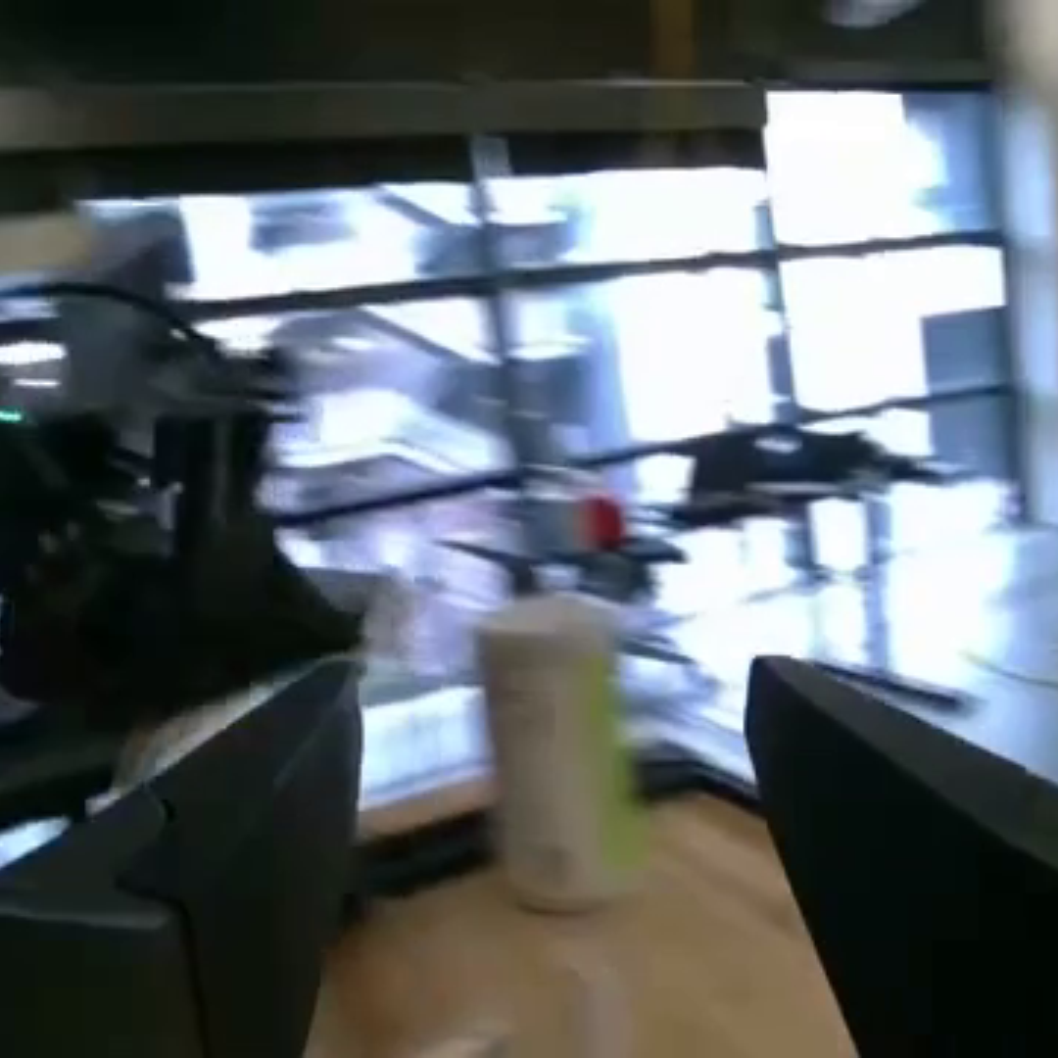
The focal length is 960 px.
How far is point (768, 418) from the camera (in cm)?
427.6
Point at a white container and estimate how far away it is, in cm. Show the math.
Location: (568, 818)
Edges: (544, 599), (579, 909)
Apparent size = √((579 - 544)² + (909 - 599)²) = 312 px
Actual size ≈ 22.2 cm
Depth = focal length · actual size / apparent size = 960 · 22.2 / 312 = 68.3 cm
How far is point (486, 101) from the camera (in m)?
3.660
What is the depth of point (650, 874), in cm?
72.5
